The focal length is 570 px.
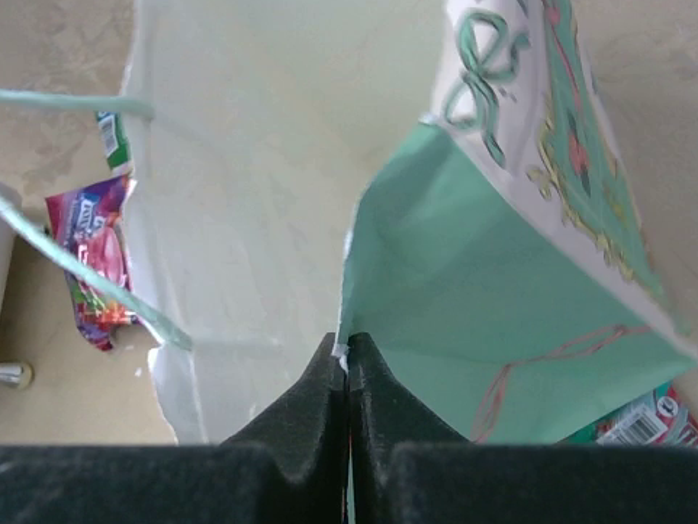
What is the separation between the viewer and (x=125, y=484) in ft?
0.107

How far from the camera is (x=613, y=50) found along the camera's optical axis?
38.9cm

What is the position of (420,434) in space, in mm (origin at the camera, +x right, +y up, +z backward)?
(10, -25, -81)

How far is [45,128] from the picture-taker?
0.533 m

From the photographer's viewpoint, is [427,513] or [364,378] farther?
[364,378]

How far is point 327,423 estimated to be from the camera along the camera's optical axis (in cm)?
8.7

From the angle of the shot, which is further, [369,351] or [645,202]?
[645,202]

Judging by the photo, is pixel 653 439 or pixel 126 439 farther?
pixel 126 439

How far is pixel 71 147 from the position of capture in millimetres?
519

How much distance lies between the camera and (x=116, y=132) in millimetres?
475

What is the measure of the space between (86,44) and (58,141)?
0.095 metres

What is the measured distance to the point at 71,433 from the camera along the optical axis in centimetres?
47.1

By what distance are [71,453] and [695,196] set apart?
405 mm

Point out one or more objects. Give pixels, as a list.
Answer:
- loop handle (9,187)

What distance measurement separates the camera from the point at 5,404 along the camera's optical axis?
1.631 ft

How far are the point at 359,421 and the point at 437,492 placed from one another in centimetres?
5.8

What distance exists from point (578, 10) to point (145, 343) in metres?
0.411

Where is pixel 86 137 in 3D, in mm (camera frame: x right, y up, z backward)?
(-237, 112, -516)
